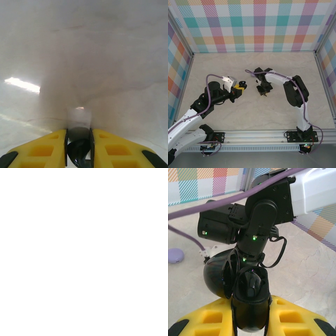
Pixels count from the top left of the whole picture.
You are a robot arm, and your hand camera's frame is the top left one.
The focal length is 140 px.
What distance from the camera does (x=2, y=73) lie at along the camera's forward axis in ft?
0.236

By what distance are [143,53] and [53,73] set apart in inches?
1.82

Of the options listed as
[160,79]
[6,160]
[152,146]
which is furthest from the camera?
[152,146]

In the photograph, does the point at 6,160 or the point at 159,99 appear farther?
the point at 159,99

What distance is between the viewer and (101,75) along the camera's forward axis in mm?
73

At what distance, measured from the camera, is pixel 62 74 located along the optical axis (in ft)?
0.239

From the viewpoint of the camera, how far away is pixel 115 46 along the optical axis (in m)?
0.066

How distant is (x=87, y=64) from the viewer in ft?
0.231

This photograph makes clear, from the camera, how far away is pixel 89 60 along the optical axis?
0.070m

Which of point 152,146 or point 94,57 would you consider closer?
point 94,57

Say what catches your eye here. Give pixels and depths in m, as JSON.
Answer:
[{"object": "small black earbud", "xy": [78, 150], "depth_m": 0.088}]

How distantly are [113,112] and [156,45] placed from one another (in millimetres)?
43

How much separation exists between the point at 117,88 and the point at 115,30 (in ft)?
0.099

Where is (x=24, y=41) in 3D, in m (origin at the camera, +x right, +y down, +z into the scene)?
(-0.029, -0.021, 0.064)

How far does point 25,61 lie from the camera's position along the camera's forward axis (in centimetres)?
6.9

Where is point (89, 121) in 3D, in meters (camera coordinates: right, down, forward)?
(0.004, 0.023, 0.087)

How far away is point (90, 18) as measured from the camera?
0.061 metres
